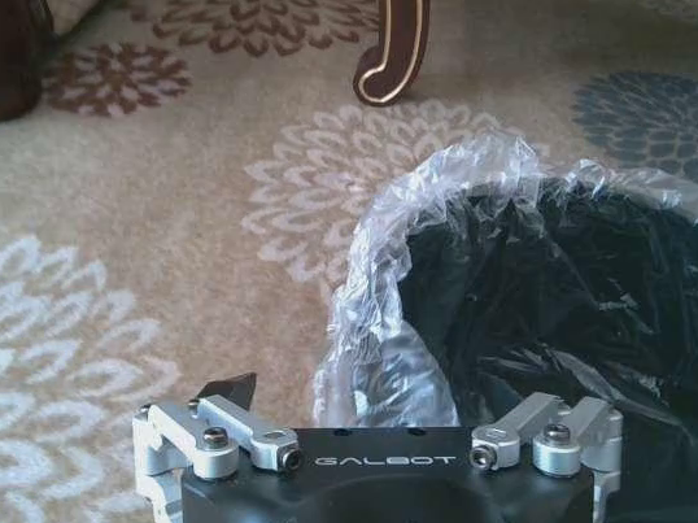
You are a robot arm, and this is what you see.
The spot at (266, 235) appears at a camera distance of 58.3 centimeters.
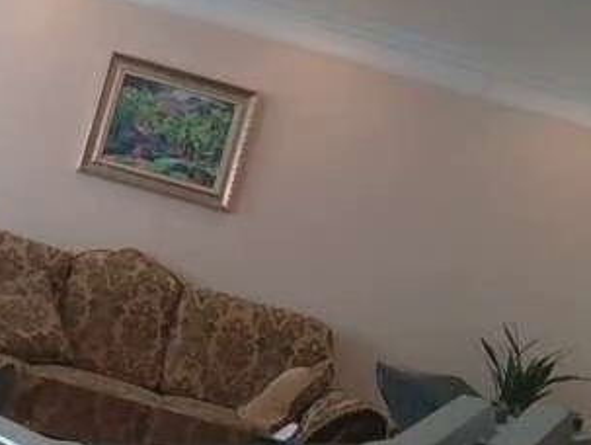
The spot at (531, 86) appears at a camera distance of 435.7 centimeters.
